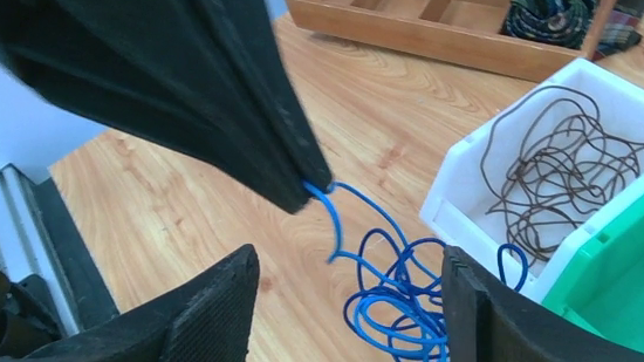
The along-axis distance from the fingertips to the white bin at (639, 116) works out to 209 millimetres.
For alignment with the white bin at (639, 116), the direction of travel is right.
